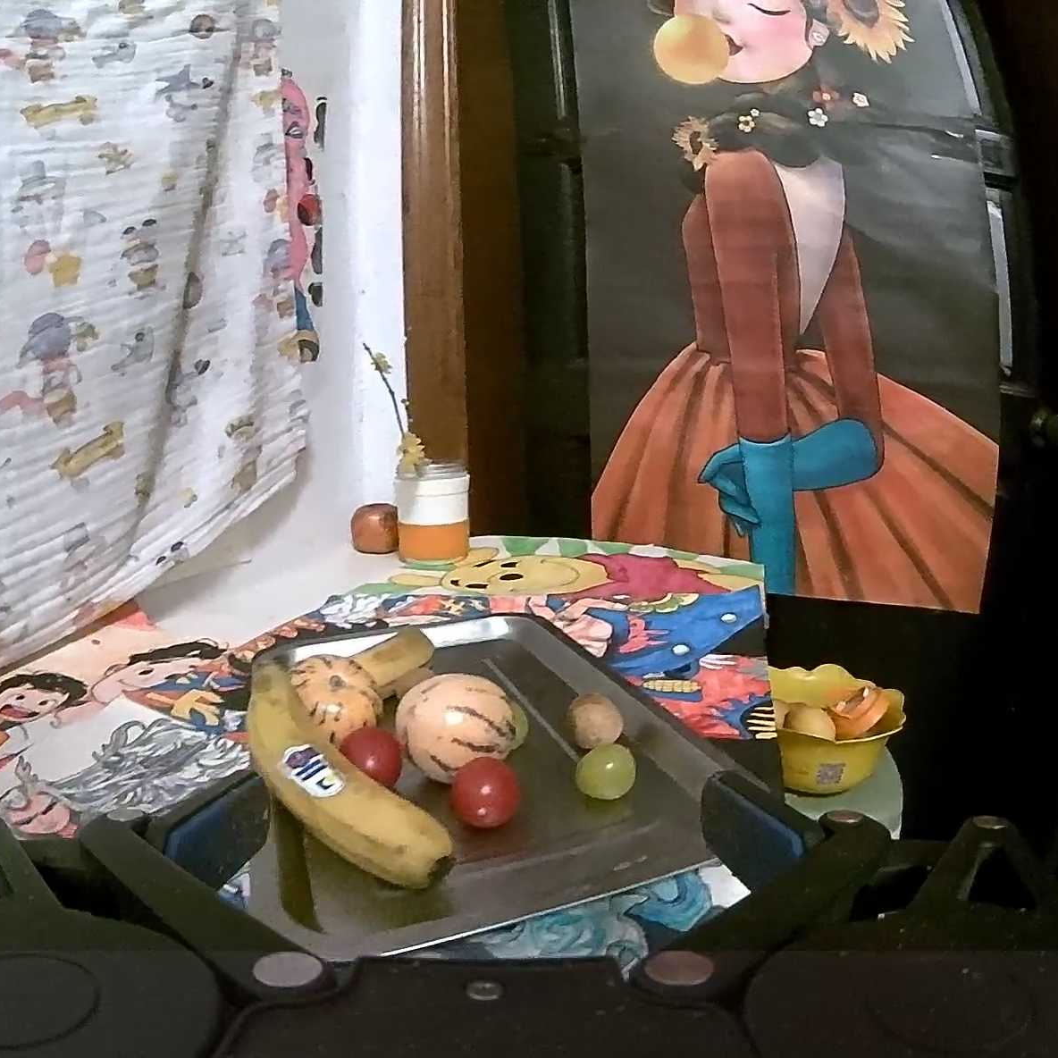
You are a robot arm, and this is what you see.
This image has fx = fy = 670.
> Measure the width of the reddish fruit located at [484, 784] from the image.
0.028 metres
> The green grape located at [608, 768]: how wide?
0.026 metres
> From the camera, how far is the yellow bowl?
0.665 metres
